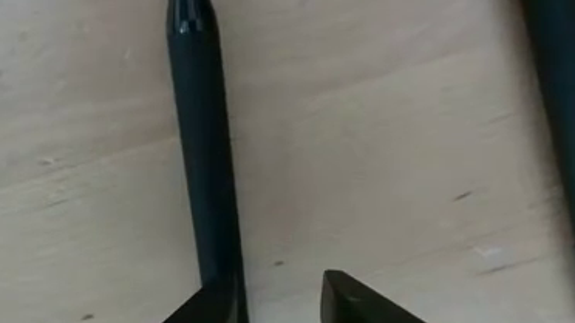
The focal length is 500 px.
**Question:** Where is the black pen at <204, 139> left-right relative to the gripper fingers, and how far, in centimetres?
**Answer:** left 1.3 cm

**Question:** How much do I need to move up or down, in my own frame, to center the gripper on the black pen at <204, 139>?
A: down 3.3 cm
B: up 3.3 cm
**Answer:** B

